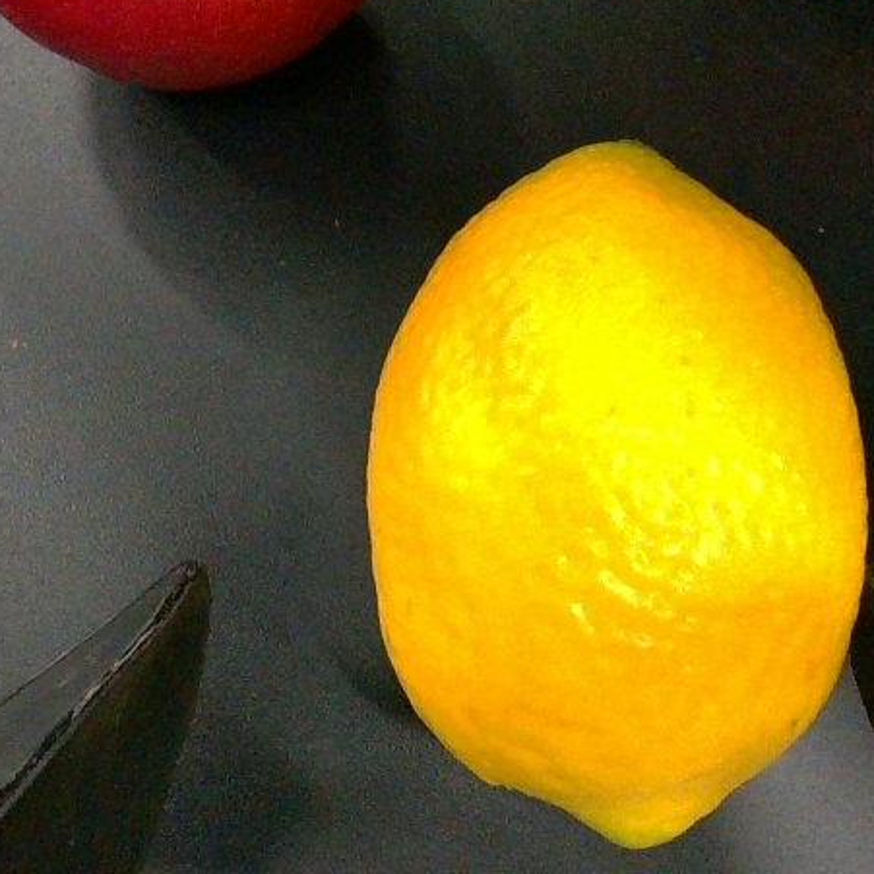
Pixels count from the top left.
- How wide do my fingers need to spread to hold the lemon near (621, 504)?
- 65 millimetres.
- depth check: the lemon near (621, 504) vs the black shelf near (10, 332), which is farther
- The black shelf.
